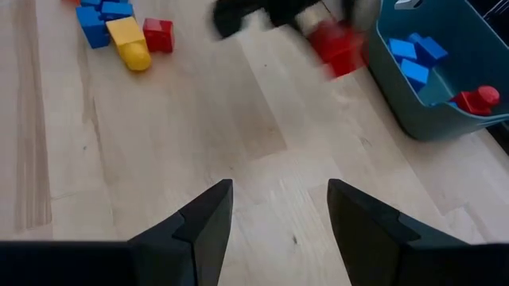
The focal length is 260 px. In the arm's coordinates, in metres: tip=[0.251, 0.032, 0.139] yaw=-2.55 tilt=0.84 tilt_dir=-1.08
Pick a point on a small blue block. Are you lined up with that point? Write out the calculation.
Small blue block: at (402, 48)
Where the gripper would land, going straight down: (249, 236)
Offset right in the picture ≈ 0.205 m
Offset up in the picture ≈ 0.250 m
Picture right, in the arm's axes = (cos(yaw), sin(yaw)) = (cos(-2.55), sin(-2.55)) = (-0.830, -0.558)
Picture up, in the arm's axes = (-sin(yaw), cos(yaw)) = (0.558, -0.830)
Move = offset right × picture right + offset up × picture up = 0.205 × (-0.830, -0.558) + 0.250 × (0.558, -0.830) = (-0.031, -0.322) m
Target = tip + move = (0.251, 0.032) + (-0.031, -0.322) = (0.220, -0.290) m
Distance to move = √((-0.031)² + (-0.322)²) = 0.323 m
Lined up (within 0.02 m)? 0.323 ≥ 0.02, so no
